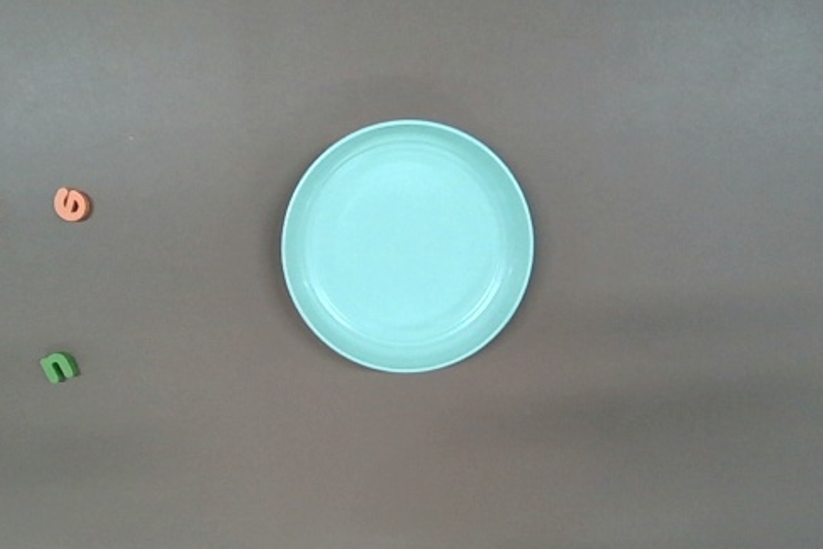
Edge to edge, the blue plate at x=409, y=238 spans 0.20 m.
